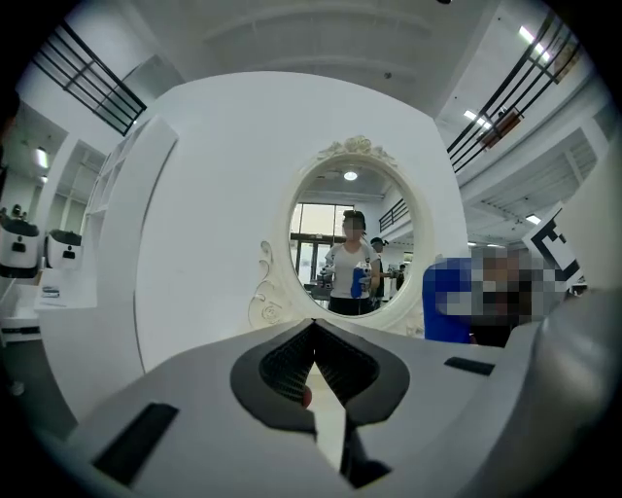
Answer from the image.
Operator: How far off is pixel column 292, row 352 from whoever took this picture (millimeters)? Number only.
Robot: 72
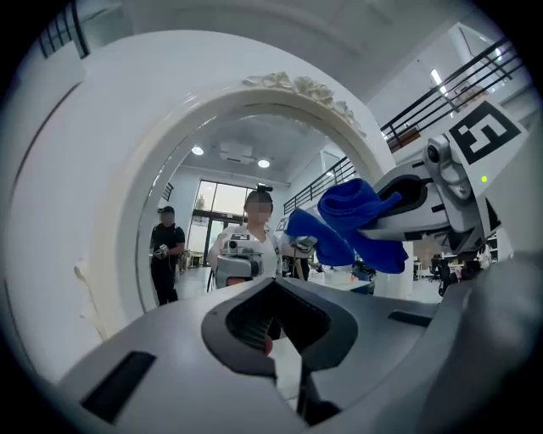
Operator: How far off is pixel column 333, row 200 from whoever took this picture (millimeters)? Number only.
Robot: 135
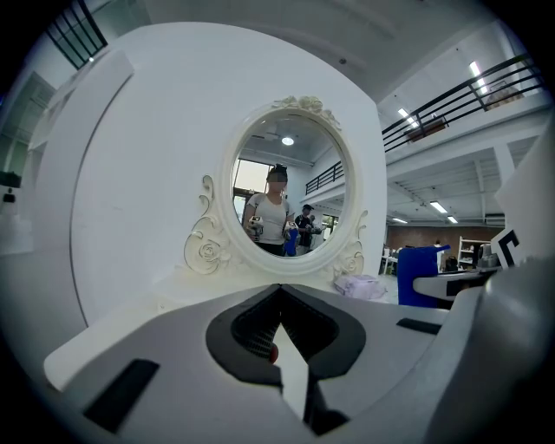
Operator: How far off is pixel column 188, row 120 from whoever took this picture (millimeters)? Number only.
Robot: 354
